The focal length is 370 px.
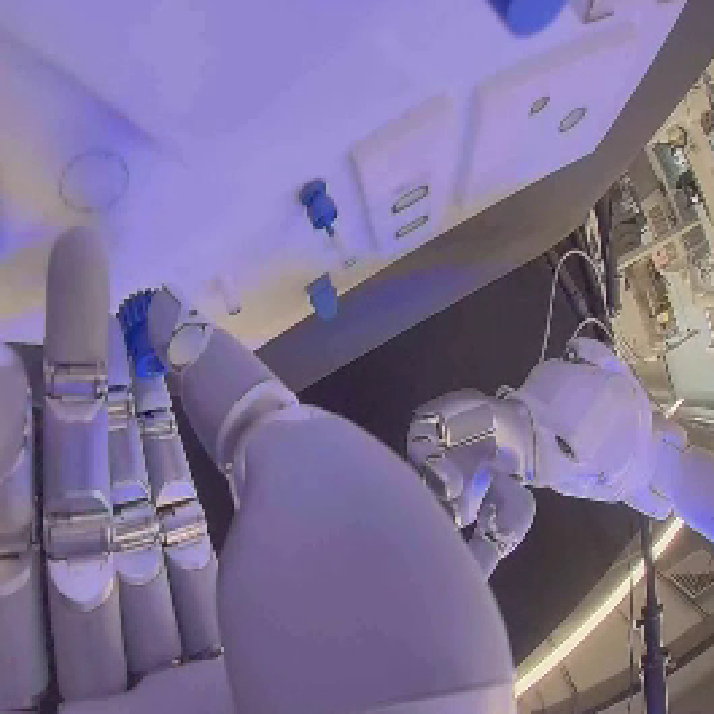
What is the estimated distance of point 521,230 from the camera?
0.45 meters

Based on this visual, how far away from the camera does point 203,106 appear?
9.9cm

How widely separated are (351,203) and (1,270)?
175mm

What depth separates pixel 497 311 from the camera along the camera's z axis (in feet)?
2.58

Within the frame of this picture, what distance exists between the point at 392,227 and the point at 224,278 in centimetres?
11.3

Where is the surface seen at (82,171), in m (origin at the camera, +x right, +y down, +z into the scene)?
(-0.080, -0.051, 0.088)

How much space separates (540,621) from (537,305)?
3.071 feet

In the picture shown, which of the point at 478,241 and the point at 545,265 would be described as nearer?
the point at 478,241

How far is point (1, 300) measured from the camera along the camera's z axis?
98mm

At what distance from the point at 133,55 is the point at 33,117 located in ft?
0.10

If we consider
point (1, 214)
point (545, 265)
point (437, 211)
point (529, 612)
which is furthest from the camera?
point (529, 612)

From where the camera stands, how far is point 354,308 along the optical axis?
0.41 metres

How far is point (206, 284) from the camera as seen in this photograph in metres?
0.19

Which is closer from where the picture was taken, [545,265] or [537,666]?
[545,265]

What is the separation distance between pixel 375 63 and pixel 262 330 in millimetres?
221

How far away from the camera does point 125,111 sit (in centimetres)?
8.2

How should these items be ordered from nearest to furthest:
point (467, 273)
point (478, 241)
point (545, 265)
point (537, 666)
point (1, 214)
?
point (1, 214) → point (478, 241) → point (467, 273) → point (545, 265) → point (537, 666)

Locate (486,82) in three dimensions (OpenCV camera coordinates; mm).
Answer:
(67, -105, 161)

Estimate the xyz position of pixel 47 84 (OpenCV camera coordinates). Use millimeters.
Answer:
(-69, -60, 60)

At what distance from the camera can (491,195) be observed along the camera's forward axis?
0.947 feet

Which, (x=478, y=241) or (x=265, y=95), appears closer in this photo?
(x=265, y=95)

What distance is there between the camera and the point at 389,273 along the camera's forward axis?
14.18 inches

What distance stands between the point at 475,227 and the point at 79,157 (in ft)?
1.11
